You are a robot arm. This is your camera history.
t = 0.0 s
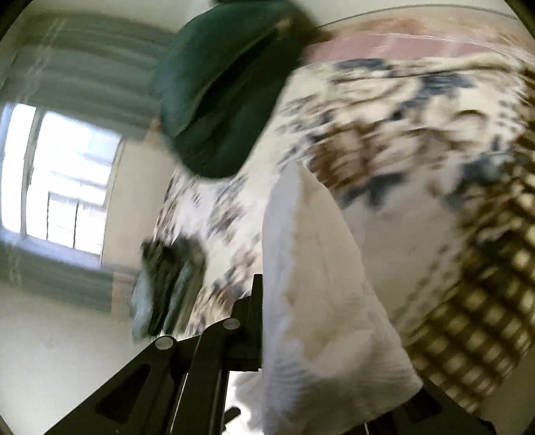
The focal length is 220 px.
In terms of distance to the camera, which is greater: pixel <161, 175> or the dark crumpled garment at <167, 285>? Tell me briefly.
Pixel <161, 175> sits farther back.
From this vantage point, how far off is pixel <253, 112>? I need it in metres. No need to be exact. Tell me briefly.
Roughly 0.51m.
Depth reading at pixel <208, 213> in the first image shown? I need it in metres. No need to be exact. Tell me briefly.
0.64m.
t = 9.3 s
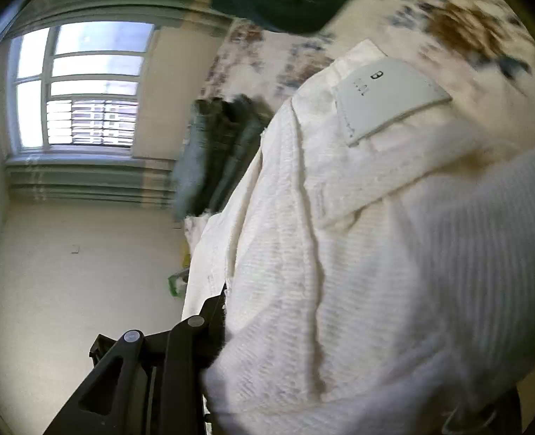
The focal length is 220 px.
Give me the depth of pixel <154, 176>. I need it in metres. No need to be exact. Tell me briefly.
Somewhere near 1.93m.
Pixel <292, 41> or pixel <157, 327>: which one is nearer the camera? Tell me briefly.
Pixel <292, 41> is closer to the camera.
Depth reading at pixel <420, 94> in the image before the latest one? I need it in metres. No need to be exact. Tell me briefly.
Close to 0.19m.
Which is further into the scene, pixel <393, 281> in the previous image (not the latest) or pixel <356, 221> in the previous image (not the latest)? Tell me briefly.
It would be pixel <356, 221> in the previous image (not the latest).
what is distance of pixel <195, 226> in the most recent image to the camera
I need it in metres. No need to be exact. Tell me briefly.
Somewhere near 1.00m.
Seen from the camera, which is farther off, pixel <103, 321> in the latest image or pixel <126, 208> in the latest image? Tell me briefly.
Pixel <126, 208> in the latest image is the more distant one.
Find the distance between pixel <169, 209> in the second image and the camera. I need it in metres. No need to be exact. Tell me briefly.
About 2.38m from the camera.
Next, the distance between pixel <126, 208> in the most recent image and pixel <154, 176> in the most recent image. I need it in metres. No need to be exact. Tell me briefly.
roughly 0.61m
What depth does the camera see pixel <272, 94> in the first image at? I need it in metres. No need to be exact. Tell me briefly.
Looks like 0.51m.
